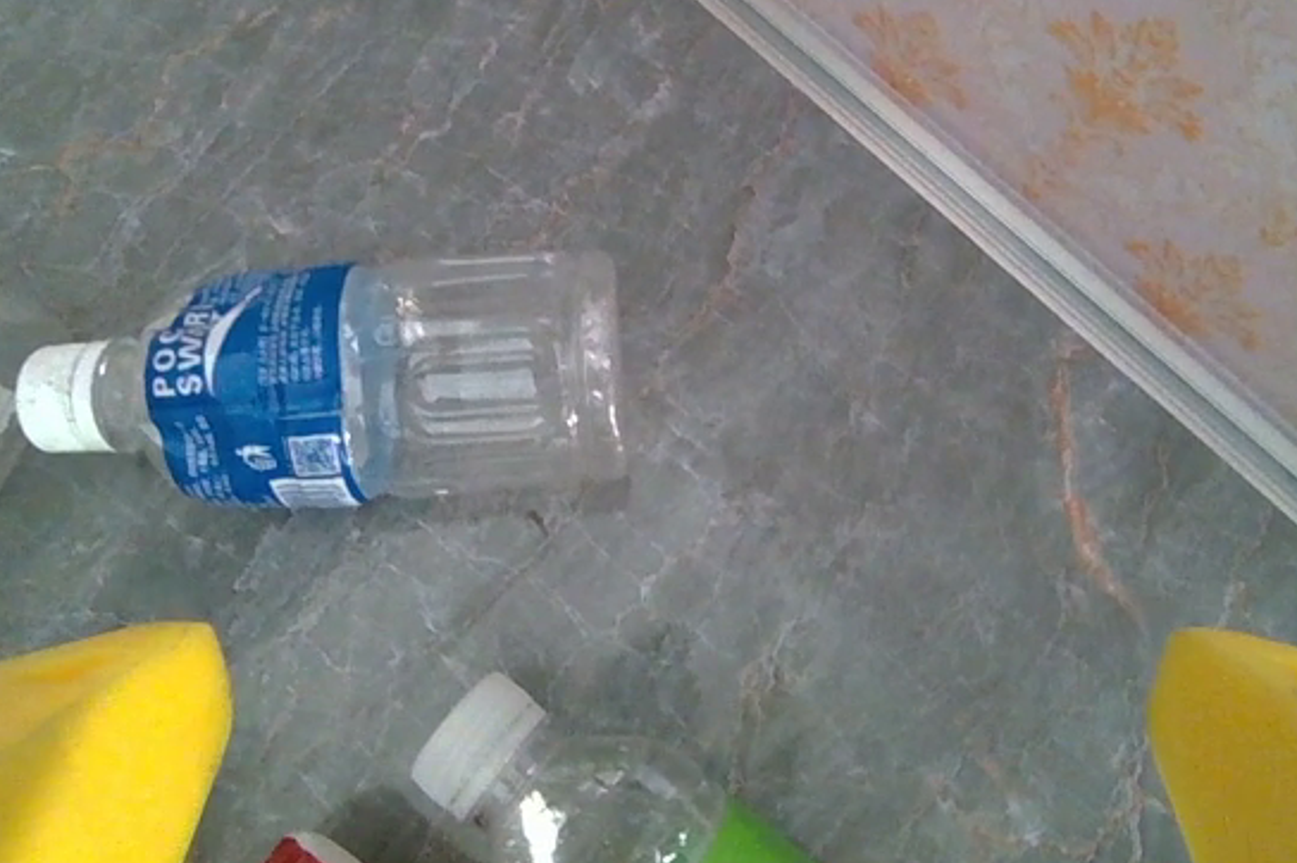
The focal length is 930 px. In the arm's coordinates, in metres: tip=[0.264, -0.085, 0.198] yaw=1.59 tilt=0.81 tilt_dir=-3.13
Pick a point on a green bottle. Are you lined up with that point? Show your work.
Green bottle: at (635, 840)
Spot straight below the gripper: (689, 670)
Error right in the image ≈ -0.013 m
Error up in the image ≈ -0.037 m
Image right, in the arm's axes = (cos(yaw), sin(yaw)) = (cos(1.59), sin(1.59)) = (-0.019, 1.000)
Image up, in the arm's axes = (-sin(yaw), cos(yaw)) = (-1.000, -0.019)
Move = error right × image right + error up × image up = -0.013 × (-0.019, 1.000) + (-0.037) × (-1.000, -0.019) = (0.037, -0.012) m
Target = tip + move = (0.264, -0.085) + (0.037, -0.012) = (0.301, -0.097) m
Distance to move = √(0.037² + (-0.012)²) = 0.039 m
Lined up (within 0.02 m)? 0.039 ≥ 0.02, so no
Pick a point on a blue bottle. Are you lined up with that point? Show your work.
Blue bottle: at (373, 380)
Spot straight below the gripper: (689, 670)
Error right in the image ≈ -0.082 m
Error up in the image ≈ 0.071 m
Image right, in the arm's axes = (cos(yaw), sin(yaw)) = (cos(1.59), sin(1.59)) = (-0.019, 1.000)
Image up, in the arm's axes = (-sin(yaw), cos(yaw)) = (-1.000, -0.019)
Move = error right × image right + error up × image up = -0.082 × (-0.019, 1.000) + 0.071 × (-1.000, -0.019) = (-0.069, -0.083) m
Target = tip + move = (0.264, -0.085) + (-0.069, -0.083) = (0.195, -0.168) m
Distance to move = √((-0.069)² + (-0.083)²) = 0.108 m
Lined up (within 0.02 m)? 0.108 ≥ 0.02, so no
